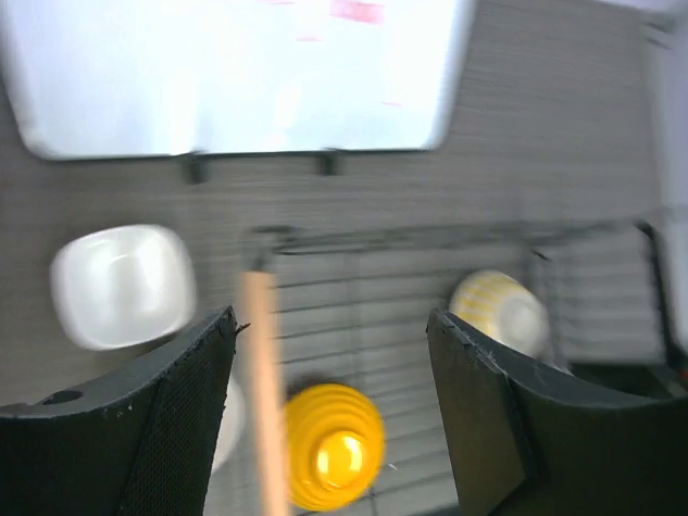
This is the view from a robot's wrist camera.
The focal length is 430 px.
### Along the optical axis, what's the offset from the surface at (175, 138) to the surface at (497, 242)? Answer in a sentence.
The distance from the camera to the surface at (497, 242) exceeds that to the surface at (175, 138) by 16 cm.

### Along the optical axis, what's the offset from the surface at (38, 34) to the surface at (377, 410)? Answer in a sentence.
The distance from the camera to the surface at (377, 410) exceeds that to the surface at (38, 34) by 16 cm.

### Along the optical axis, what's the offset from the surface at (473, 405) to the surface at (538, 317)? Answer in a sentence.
The distance from the camera to the surface at (538, 317) exceeds that to the surface at (473, 405) by 39 cm.

